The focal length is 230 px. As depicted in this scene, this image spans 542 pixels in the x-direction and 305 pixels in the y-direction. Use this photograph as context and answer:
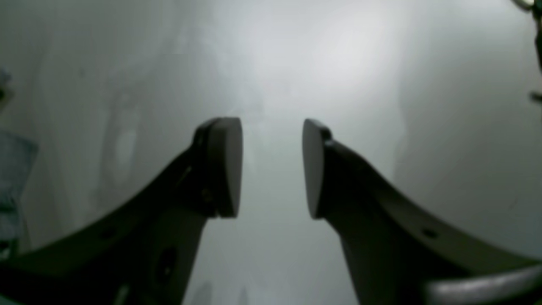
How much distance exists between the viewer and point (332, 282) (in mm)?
264

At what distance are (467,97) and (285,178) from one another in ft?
1.059

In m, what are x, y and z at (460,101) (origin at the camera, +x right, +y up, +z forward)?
(0.290, 0.079, 0.354)

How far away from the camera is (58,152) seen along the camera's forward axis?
229 mm

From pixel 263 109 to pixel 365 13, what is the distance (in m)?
0.231

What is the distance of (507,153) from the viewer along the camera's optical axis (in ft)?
1.155

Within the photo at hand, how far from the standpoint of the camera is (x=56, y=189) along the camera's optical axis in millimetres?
223

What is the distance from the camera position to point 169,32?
10.98 inches

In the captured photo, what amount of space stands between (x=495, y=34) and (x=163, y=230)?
1.924 feet

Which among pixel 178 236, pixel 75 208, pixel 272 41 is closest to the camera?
pixel 178 236

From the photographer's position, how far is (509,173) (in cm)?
34.5

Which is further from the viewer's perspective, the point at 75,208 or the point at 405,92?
the point at 405,92

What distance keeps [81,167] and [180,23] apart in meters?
0.198

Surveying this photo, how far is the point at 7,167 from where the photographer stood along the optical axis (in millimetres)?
209

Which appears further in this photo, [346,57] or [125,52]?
[346,57]

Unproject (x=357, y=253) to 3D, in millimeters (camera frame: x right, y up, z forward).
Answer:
(27, -32, 73)

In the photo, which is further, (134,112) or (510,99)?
(510,99)

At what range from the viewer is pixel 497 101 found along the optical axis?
369mm

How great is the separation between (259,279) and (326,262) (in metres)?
0.079

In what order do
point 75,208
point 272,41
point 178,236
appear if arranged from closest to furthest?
point 178,236, point 75,208, point 272,41

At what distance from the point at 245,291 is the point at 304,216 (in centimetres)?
10.1

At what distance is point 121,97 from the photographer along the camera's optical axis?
9.94 inches

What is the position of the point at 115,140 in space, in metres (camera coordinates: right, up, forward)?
(-0.164, 0.013, 0.243)
